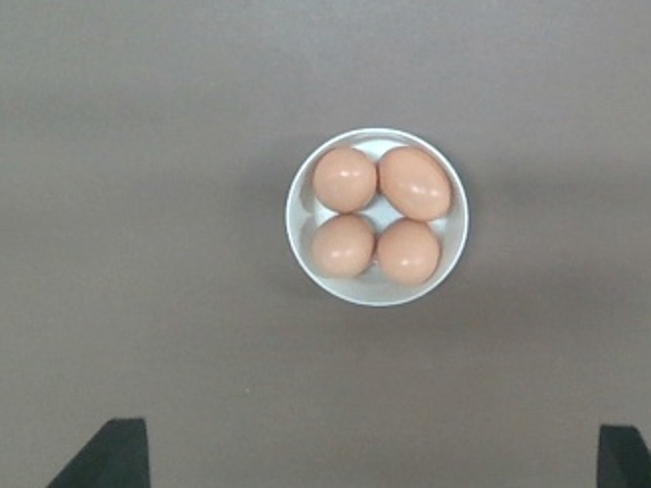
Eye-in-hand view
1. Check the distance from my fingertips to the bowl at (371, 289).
The gap between the jaw tips and the bowl is about 0.353 m.
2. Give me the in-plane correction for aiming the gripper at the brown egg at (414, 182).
To point right at the brown egg at (414, 182), I need to shift 0.004 m right and 0.009 m up.
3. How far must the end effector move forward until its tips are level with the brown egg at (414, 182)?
Along the gripper's pointing direction, the brown egg at (414, 182) lies ahead of the fingertips by 0.340 m.
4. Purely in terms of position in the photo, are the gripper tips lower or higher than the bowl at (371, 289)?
In the photo, the gripper tips appear lower than the bowl at (371, 289).
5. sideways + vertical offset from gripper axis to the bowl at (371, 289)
The alignment correction needed for the bowl at (371, 289) in the end effector's frame is 0.026 m left and 0.064 m down.
